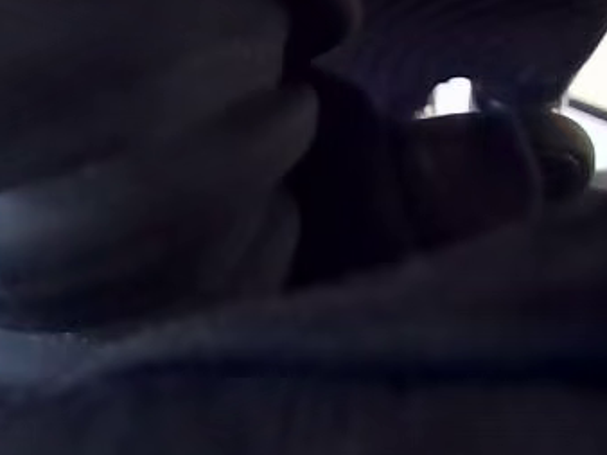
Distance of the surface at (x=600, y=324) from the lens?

1.6 inches

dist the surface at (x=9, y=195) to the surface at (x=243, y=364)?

1.2 inches

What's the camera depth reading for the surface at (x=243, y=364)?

1.9 inches

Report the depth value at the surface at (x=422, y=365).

1.7 inches

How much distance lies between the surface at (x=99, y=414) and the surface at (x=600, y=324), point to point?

1.6 inches

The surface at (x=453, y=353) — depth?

1.7 inches

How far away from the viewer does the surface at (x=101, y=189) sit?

2.2 inches

